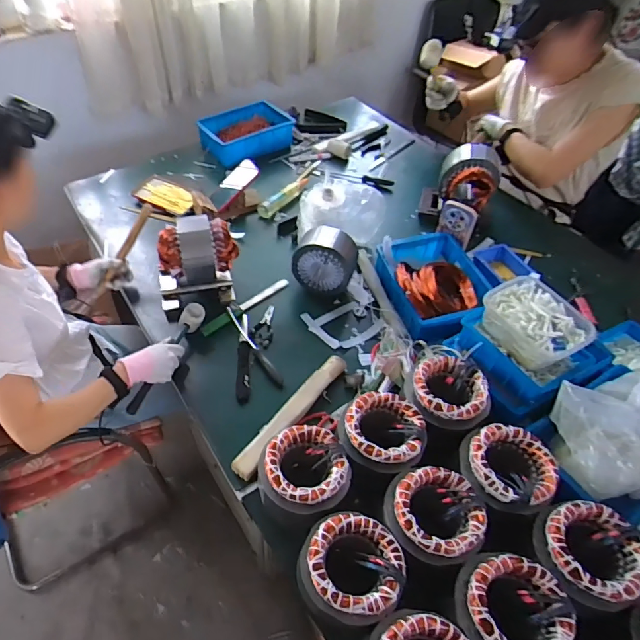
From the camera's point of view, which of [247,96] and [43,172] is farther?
[247,96]

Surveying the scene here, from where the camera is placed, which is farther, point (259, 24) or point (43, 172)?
point (259, 24)

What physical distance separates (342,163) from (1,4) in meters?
1.263

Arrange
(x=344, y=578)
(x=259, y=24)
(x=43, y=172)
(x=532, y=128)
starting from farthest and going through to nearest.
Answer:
(x=259, y=24) → (x=43, y=172) → (x=532, y=128) → (x=344, y=578)

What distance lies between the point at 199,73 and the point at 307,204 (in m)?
1.042

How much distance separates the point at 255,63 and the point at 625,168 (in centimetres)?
153.7

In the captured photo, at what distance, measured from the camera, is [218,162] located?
60.04 inches

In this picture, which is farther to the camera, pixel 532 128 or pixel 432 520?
pixel 532 128

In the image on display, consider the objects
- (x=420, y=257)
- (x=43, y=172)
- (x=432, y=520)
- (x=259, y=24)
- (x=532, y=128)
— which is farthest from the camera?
(x=259, y=24)

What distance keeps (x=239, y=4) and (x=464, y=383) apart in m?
1.830

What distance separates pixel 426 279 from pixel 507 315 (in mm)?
285

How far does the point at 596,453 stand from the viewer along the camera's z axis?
0.744 metres

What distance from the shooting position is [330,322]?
3.630ft

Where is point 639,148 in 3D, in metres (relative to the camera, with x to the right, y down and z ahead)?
(1.140, -0.600, 1.859)

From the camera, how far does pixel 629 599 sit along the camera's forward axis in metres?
0.620

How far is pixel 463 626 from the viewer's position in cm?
59.2

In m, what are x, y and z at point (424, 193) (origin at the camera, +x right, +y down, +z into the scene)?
(0.320, -0.391, 1.526)

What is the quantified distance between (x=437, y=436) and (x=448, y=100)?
4.078 feet

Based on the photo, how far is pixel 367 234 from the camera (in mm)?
1234

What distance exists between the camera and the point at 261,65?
2063 millimetres

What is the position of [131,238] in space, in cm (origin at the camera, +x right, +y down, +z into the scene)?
(-48.6, -20.2, 109.3)

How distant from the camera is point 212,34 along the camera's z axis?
187.9 cm

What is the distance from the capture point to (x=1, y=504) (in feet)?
3.139
